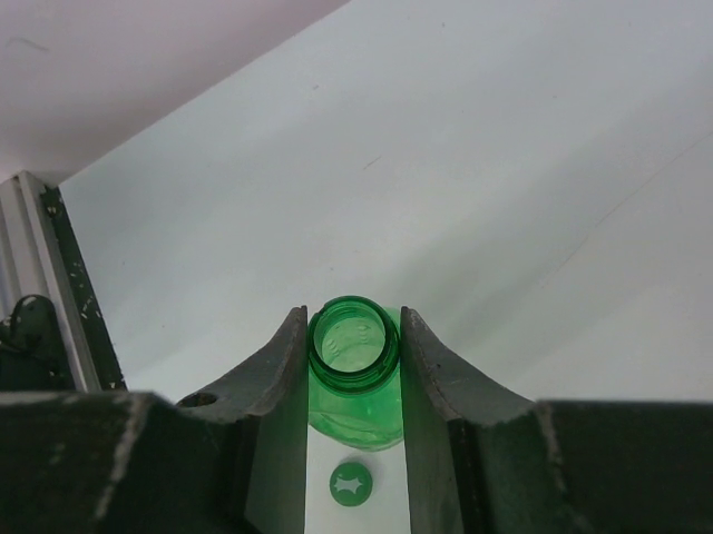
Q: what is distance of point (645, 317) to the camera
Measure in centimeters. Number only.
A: 32.9
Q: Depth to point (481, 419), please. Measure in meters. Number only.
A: 0.033
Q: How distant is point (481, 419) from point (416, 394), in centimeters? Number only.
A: 4.7
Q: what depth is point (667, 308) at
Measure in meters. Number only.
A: 0.329
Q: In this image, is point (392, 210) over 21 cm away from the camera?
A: Yes.
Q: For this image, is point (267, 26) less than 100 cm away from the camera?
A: Yes.
